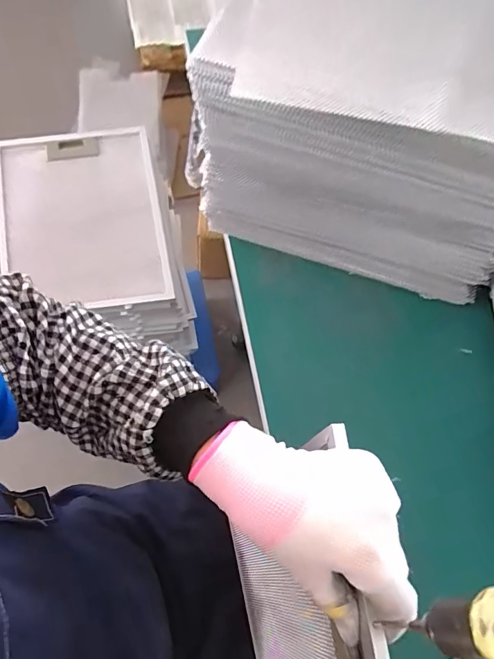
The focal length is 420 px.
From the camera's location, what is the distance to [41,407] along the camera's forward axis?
0.298 m

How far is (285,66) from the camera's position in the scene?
52.1cm

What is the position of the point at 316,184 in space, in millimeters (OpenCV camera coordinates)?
(70, -137, 527)

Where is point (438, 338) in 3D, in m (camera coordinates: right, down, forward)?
(0.236, 0.027, 0.567)

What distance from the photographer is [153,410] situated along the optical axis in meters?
0.262

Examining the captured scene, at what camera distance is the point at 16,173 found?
86.9 cm

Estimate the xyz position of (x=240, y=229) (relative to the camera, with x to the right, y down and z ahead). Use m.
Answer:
(-0.012, -0.109, 0.603)

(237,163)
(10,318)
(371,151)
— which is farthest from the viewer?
(237,163)

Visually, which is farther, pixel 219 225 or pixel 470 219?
pixel 219 225

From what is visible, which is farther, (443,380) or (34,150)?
(34,150)

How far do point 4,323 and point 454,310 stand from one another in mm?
513

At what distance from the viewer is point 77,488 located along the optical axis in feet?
1.739

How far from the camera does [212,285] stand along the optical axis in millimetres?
1570

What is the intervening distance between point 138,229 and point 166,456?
0.679 m

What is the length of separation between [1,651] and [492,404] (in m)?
0.540

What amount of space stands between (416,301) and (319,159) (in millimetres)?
212

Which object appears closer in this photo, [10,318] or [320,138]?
[10,318]

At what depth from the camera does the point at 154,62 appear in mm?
2388

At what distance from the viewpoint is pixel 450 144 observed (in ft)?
1.506

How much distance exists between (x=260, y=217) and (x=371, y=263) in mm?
149

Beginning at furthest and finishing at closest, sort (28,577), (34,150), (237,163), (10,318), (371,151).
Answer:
(34,150)
(237,163)
(371,151)
(10,318)
(28,577)

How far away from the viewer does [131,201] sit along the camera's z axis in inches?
34.53

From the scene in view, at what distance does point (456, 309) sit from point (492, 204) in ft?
0.442
